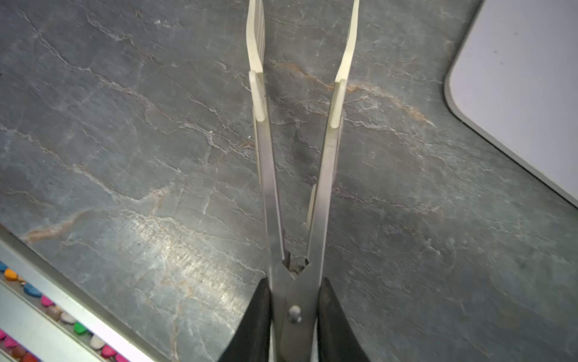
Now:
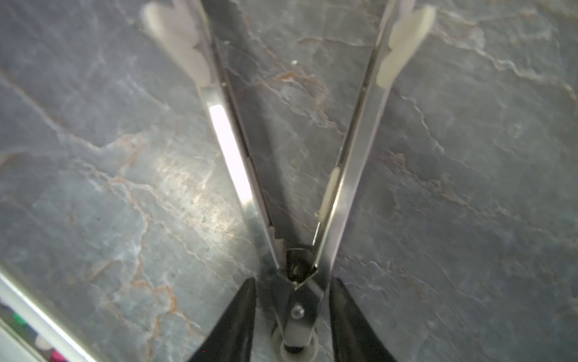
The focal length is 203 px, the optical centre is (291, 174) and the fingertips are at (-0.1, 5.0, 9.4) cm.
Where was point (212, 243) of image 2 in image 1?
[212, 246]
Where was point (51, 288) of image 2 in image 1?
[107, 296]
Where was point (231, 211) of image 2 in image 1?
[222, 224]
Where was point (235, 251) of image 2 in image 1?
[226, 249]
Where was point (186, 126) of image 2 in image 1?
[191, 180]
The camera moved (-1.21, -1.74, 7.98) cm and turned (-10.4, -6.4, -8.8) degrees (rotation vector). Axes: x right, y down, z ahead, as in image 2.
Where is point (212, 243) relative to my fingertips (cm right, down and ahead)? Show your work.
Same point in image 1: (212, 246)
Lens distortion: small
With the camera's turn undone = (212, 246) rotated by (10.4, 6.4, 8.8) degrees = (233, 195)
Parallax in y = 195 - 243 = -48 px
Pixels from centre = 195 - 174 = 21 px
Depth = (focal length * move down - pixels from centre * move ahead) / parallax = (203 * (-1.74) - 21 * 7.98) / (-48) = (-353.22 - 167.58) / (-48) = -520.8 / (-48) = 10.8 cm
Right of the camera ~ -4.3 cm
Down from the camera ~ 3.5 cm
Offset = (right, down, depth) - fingertips = (-4.3, 3.5, 10.8) - (-0.1, 5.0, 9.4) = (-4.2, -1.5, 1.4) cm
Between the fingers? no
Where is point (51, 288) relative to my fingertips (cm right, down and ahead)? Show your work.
Same point in image 1: (107, 296)
Lens distortion: small
With the camera's turn undone = (107, 296) rotated by (10.4, 6.4, 8.8) degrees = (144, 220)
Parallax in x = 144 - 51 = 93 px
Pixels from centre = 144 - 291 = -147 px
Depth = (focal length * move right - pixels from centre * move ahead) / parallax = (203 * (-1.21) - (-147) * 7.98) / 93 = (-245.63 - (-1173.06)) / 93 = 927.43 / 93 = 10.0 cm
Right of the camera ~ -11.9 cm
Down from the camera ~ 5.2 cm
Offset = (right, down, depth) - fingertips = (-11.9, 5.2, 10.0) - (-0.1, 5.0, 9.4) = (-11.8, 0.2, 0.6) cm
Between the fingers? no
